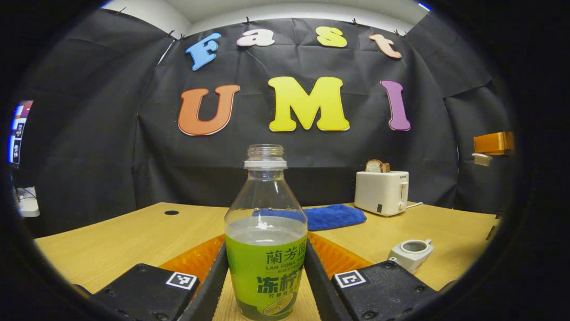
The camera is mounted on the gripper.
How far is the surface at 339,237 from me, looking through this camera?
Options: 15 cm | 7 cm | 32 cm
32 cm
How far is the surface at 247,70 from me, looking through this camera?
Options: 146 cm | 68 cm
68 cm
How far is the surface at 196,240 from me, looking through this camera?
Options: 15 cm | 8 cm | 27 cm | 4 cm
27 cm
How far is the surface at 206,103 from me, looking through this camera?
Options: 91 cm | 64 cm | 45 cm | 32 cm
64 cm
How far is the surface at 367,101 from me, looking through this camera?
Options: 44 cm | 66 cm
66 cm
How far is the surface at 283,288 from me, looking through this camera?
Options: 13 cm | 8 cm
8 cm
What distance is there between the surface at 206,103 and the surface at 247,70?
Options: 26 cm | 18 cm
26 cm
